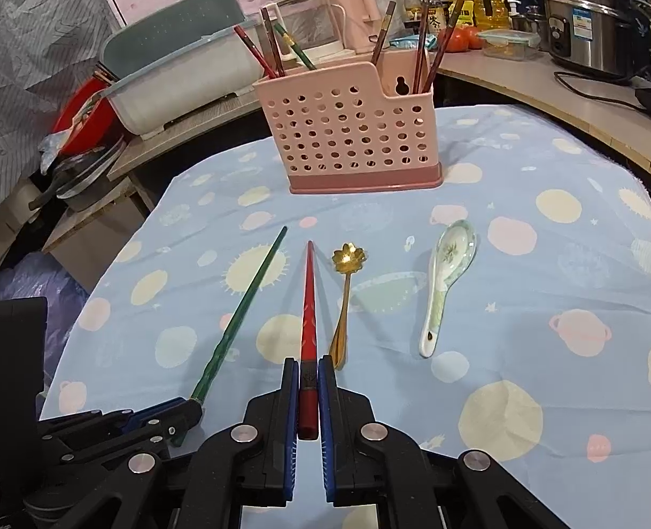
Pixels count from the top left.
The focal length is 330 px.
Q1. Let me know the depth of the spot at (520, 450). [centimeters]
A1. The camera is separated from the spot at (520, 450) by 14.2cm.

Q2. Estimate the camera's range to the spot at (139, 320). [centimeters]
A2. The z-distance from the camera to the spot at (139, 320) is 30.5cm.

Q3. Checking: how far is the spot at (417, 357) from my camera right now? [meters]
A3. The distance from the camera to the spot at (417, 357) is 0.207m.

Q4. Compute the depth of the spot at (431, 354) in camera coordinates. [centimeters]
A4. The spot at (431, 354) has a depth from the camera of 20.4cm.

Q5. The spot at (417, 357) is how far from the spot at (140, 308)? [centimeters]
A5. distance from the spot at (140, 308) to the spot at (417, 357) is roughly 28.7cm

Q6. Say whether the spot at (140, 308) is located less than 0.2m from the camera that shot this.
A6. No.

